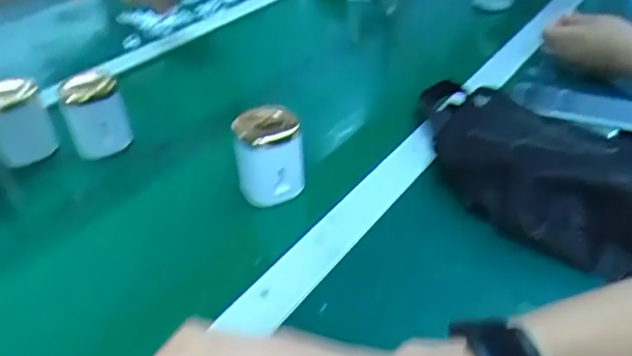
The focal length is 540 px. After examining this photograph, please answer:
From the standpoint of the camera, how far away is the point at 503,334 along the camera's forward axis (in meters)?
0.304

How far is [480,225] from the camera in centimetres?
46.5

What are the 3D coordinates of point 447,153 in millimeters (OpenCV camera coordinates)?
(121, -23, 504)

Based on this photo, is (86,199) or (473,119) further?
(86,199)

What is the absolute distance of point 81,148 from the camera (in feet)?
1.896

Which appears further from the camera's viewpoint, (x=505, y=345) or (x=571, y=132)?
(x=571, y=132)

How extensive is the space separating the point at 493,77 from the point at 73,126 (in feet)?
1.696

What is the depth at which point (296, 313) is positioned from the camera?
0.396m

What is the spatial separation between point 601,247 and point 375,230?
172mm

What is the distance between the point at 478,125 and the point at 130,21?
0.624 metres

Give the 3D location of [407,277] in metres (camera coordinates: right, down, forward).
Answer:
(0.073, 0.079, 0.433)

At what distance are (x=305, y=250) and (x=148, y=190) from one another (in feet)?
1.039

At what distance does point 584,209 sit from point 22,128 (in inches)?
20.85

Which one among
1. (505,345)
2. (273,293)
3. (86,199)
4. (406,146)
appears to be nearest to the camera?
(505,345)

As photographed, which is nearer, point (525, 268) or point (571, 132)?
point (525, 268)

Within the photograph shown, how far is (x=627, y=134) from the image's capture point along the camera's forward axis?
46.7cm

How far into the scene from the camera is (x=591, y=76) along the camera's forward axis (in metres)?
0.676

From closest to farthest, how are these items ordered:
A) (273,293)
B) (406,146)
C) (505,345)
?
(505,345) → (273,293) → (406,146)

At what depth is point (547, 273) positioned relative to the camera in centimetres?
41.8

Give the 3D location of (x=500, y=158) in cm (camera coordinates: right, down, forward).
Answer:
(15.9, -1.7, 46.7)

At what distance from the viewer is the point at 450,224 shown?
0.468 metres

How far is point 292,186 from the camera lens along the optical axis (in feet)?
1.667

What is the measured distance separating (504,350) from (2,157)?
0.513 m
